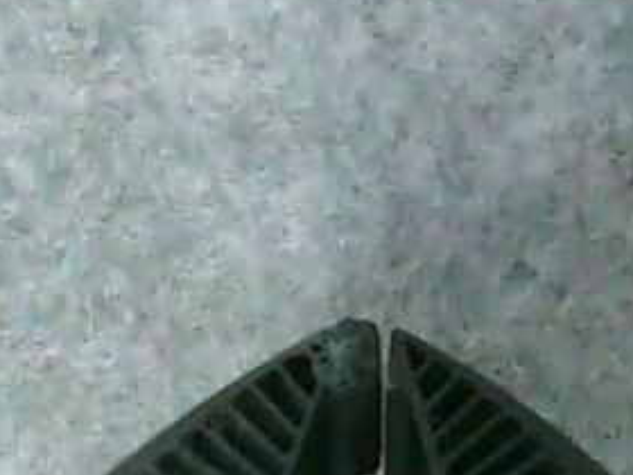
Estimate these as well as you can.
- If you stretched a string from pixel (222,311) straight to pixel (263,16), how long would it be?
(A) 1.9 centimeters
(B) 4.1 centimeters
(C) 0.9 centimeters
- B
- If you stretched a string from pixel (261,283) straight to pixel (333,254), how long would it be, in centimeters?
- 1.1 centimeters
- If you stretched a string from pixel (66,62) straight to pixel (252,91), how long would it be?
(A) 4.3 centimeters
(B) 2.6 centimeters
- B
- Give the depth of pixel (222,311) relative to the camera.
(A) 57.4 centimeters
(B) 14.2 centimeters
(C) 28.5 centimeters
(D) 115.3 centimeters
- B
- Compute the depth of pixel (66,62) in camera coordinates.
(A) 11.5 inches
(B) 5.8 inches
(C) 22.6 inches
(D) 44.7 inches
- B
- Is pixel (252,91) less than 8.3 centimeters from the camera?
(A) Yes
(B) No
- B
